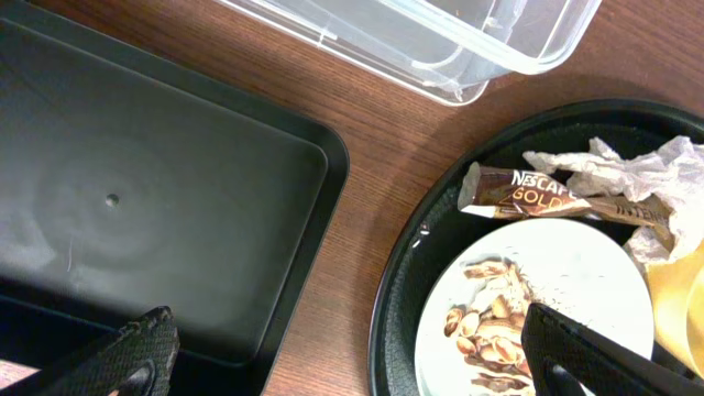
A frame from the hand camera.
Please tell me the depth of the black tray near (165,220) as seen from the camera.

About 23.9 cm

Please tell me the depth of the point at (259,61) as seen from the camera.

About 24.3 cm

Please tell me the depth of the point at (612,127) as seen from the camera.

About 27.9 cm

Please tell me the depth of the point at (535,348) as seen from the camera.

About 9.0 cm

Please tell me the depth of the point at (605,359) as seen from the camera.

About 6.6 cm

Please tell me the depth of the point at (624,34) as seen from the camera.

About 28.3 cm

